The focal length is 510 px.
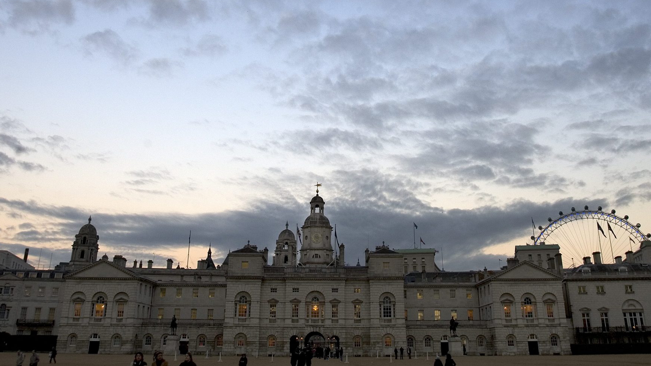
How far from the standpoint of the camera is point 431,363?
45893 mm

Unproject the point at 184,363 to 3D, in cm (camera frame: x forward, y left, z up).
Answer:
(1584, 447, -572)

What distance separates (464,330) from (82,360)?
45.8 m

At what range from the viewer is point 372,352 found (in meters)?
63.6

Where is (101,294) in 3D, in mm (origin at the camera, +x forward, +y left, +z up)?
(67602, 29909, -15081)

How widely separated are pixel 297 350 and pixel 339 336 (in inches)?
1132

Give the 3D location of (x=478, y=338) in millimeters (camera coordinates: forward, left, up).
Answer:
(66712, -20585, -20961)

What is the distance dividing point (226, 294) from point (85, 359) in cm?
2283

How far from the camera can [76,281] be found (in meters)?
68.2

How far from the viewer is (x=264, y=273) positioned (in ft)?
223

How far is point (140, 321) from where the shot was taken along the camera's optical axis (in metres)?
67.6

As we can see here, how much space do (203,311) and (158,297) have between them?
717cm

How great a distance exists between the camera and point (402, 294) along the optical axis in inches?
2594

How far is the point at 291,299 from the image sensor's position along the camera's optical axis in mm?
66864

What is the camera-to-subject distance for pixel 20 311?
72010mm

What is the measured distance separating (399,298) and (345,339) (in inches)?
348

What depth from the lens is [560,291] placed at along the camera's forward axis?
219 ft

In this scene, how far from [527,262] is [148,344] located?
5200cm
